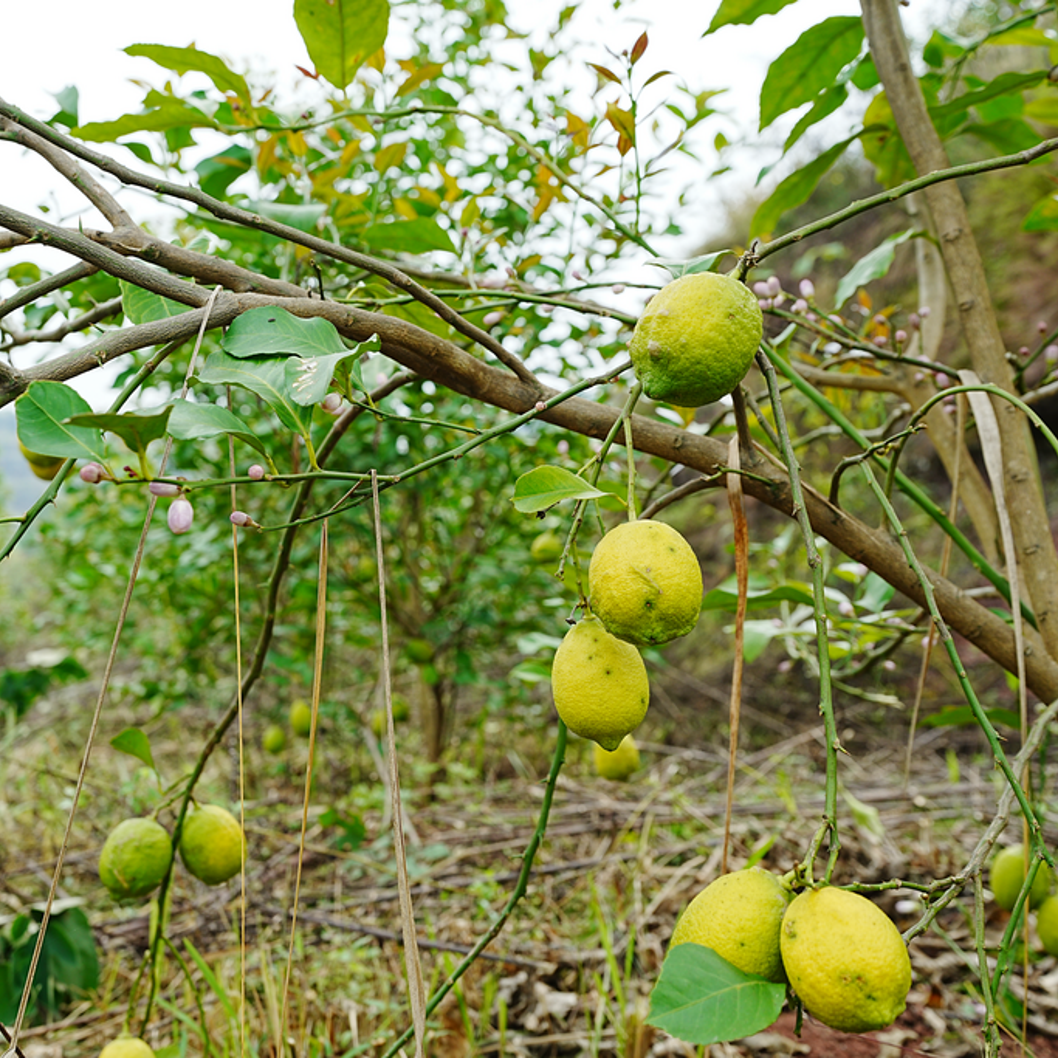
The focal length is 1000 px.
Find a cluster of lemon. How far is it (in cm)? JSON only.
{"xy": [154, 852], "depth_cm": 90.8}
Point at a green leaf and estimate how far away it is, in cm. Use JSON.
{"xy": [710, 998], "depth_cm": 49.3}
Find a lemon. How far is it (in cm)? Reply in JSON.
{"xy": [845, 961], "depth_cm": 49.3}
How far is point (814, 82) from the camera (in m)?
0.990
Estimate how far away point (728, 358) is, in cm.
53.5
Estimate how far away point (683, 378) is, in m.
0.536
